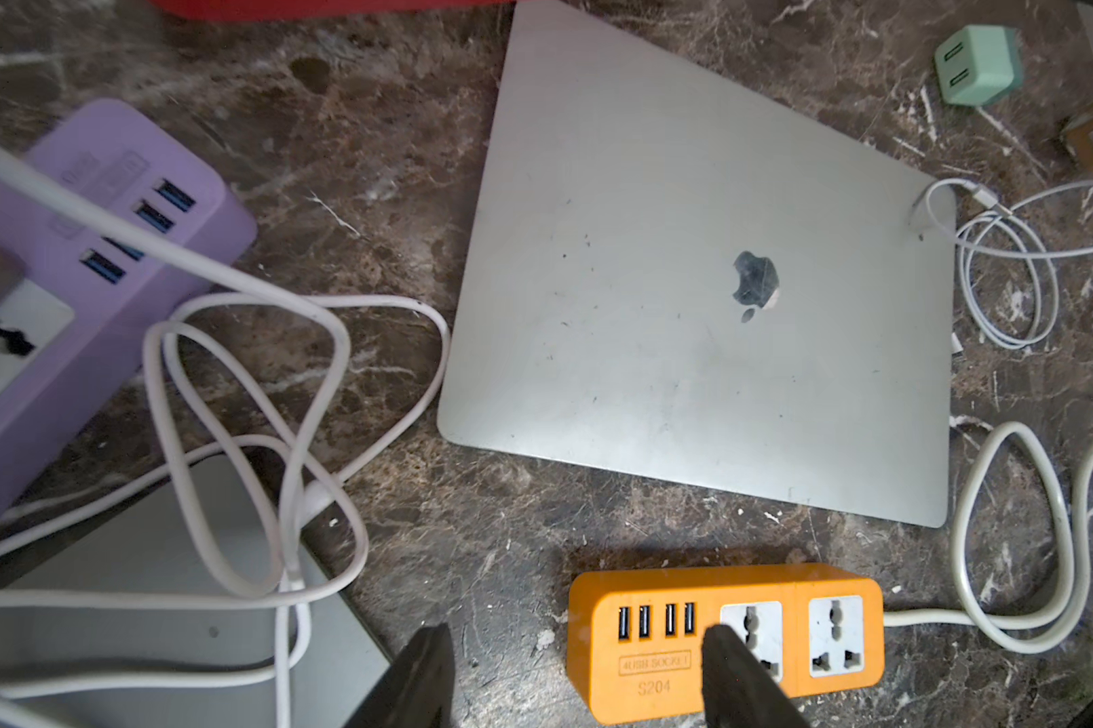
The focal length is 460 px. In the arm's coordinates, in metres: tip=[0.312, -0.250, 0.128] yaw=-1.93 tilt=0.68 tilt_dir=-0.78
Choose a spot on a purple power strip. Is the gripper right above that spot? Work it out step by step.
Purple power strip: at (67, 270)
Going straight down, the gripper lands at: (491, 549)
Offset right in the picture ≈ -0.141 m
Offset up in the picture ≈ 0.094 m
Picture right, in the arm's axes = (cos(yaw), sin(yaw)) = (cos(-1.93), sin(-1.93)) = (-0.352, -0.936)
Picture up, in the arm's axes = (-sin(yaw), cos(yaw)) = (0.936, -0.352)
Move = offset right × picture right + offset up × picture up = -0.141 × (-0.352, -0.936) + 0.094 × (0.936, -0.352) = (0.138, 0.099) m
New position = tip + move = (0.312, -0.250) + (0.138, 0.099) = (0.450, -0.151) m
Length of the move = √(0.138² + 0.099²) = 0.170 m
Lined up (within 0.02 m)? 0.170 ≥ 0.02, so no
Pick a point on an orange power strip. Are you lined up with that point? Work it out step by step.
Orange power strip: at (655, 655)
Going straight down, the gripper lands at: (491, 549)
Offset right in the picture ≈ 0.065 m
Offset up in the picture ≈ -0.040 m
Picture right, in the arm's axes = (cos(yaw), sin(yaw)) = (cos(-1.93), sin(-1.93)) = (-0.352, -0.936)
Picture up, in the arm's axes = (-sin(yaw), cos(yaw)) = (0.936, -0.352)
Move = offset right × picture right + offset up × picture up = 0.065 × (-0.352, -0.936) + (-0.040) × (0.936, -0.352) = (-0.060, -0.047) m
New position = tip + move = (0.312, -0.250) + (-0.060, -0.047) = (0.252, -0.297) m
Length of the move = √((-0.060)² + (-0.047)²) = 0.076 m
Lined up (within 0.02 m)? 0.076 ≥ 0.02, so no
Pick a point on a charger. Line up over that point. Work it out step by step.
Charger: at (976, 65)
Going straight down, the gripper lands at: (491, 549)
Offset right in the picture ≈ 0.321 m
Offset up in the picture ≈ 0.286 m
Picture right, in the arm's axes = (cos(yaw), sin(yaw)) = (cos(-1.93), sin(-1.93)) = (-0.352, -0.936)
Picture up, in the arm's axes = (-sin(yaw), cos(yaw)) = (0.936, -0.352)
Move = offset right × picture right + offset up × picture up = 0.321 × (-0.352, -0.936) + 0.286 × (0.936, -0.352) = (0.155, -0.401) m
New position = tip + move = (0.312, -0.250) + (0.155, -0.401) = (0.467, -0.651) m
Length of the move = √(0.155² + (-0.401)²) = 0.430 m
Lined up before moving (within 0.02 m)? 0.430 ≥ 0.02, so no
